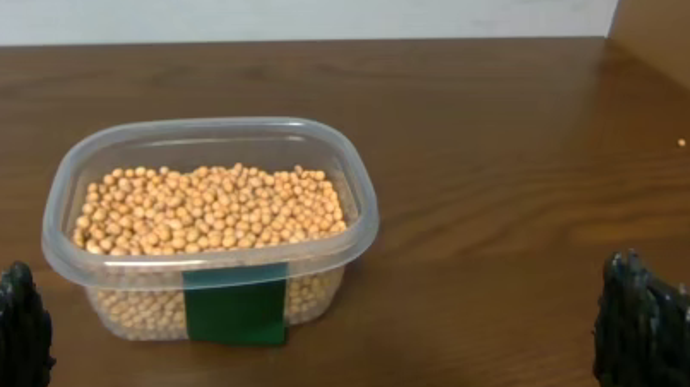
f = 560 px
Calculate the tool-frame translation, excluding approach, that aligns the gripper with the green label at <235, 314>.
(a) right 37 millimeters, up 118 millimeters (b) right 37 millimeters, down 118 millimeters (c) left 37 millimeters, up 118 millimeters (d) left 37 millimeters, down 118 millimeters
d
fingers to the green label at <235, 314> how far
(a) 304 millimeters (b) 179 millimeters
b
